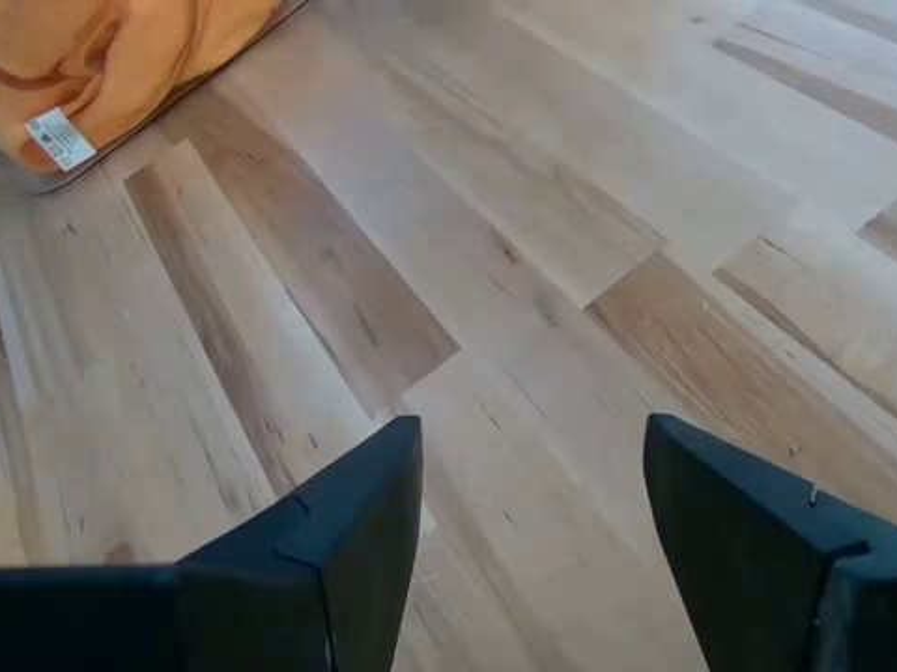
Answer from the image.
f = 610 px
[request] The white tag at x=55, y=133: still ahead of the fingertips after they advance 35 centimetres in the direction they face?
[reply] no
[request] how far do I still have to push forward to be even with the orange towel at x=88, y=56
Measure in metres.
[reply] 0.269
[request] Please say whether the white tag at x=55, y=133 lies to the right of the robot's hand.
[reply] no
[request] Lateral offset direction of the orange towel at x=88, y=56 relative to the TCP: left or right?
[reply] left
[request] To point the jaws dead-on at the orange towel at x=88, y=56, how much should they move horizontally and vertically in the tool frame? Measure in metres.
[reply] left 0.231, up 0.085
